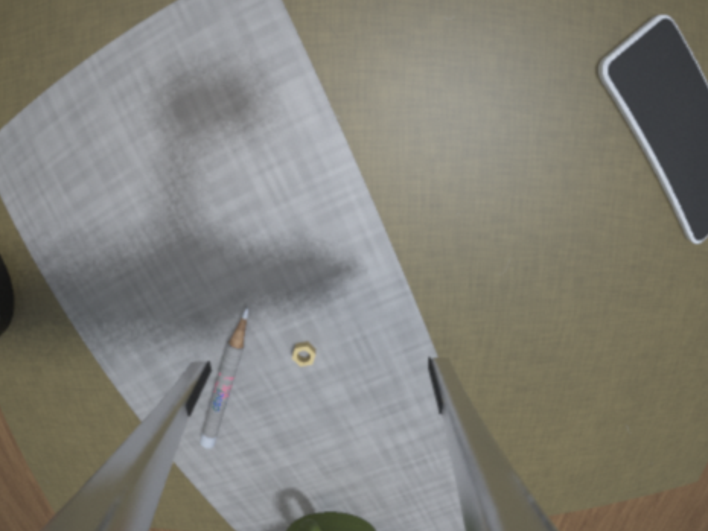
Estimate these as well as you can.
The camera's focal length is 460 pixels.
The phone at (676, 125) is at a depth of 22 cm.
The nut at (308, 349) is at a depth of 27 cm.
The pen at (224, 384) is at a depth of 27 cm.
